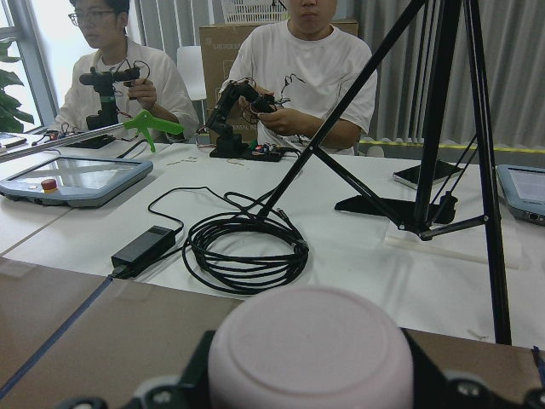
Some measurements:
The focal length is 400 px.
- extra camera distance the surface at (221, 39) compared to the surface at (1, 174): 134.3 cm
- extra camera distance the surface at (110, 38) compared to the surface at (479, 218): 98.9 cm
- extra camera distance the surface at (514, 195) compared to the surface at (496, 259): 32.2 cm
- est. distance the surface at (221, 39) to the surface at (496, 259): 225.2 cm
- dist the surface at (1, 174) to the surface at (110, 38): 69.3 cm
